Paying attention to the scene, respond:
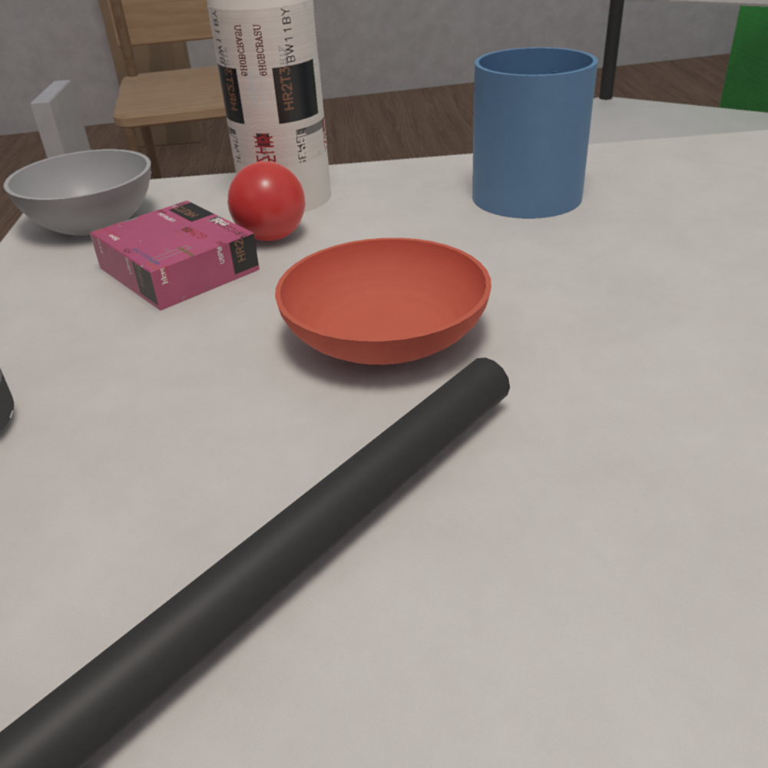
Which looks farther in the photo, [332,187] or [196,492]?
[332,187]

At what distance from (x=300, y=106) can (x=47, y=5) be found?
10.009 ft

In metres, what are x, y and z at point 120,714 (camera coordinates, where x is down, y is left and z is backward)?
(0.105, 0.083, -0.236)

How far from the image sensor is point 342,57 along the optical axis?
3.349 metres

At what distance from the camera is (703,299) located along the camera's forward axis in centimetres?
45.8

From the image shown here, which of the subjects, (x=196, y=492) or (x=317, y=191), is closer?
(x=196, y=492)

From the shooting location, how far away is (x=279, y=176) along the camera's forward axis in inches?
20.75

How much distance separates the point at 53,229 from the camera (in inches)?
22.39

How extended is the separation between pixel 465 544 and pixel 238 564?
0.308ft

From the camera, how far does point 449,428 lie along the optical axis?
341 mm

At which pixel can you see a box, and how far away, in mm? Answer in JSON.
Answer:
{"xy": [175, 253], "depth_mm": 484}

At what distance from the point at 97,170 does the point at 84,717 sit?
1.676 feet

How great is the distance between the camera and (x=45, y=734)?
8.81 inches

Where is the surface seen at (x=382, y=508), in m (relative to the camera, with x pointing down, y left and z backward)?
(0.055, 0.001, -0.327)

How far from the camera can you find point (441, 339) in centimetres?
38.6

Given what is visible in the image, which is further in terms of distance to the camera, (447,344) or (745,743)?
(447,344)

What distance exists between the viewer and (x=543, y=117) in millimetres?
525

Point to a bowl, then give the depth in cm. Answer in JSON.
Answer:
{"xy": [383, 299], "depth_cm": 47.0}

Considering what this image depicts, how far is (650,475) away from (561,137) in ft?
0.972
